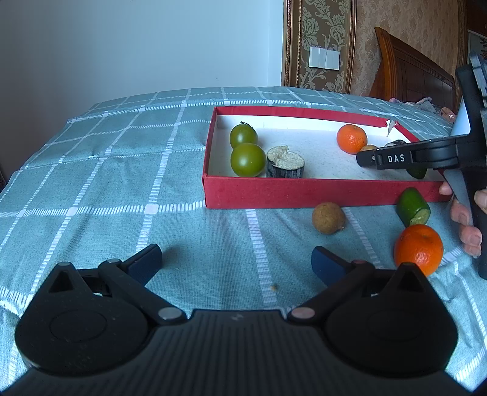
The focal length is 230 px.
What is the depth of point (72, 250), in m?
0.147
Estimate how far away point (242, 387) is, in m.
0.034
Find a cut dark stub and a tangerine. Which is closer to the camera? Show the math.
Cut dark stub: pixel (285, 162), depth ≈ 19.2 cm
Tangerine: pixel (350, 136), depth ≈ 25.9 cm
Comparison: 19.2 < 25.9
Closer: cut dark stub
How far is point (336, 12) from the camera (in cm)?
65.8
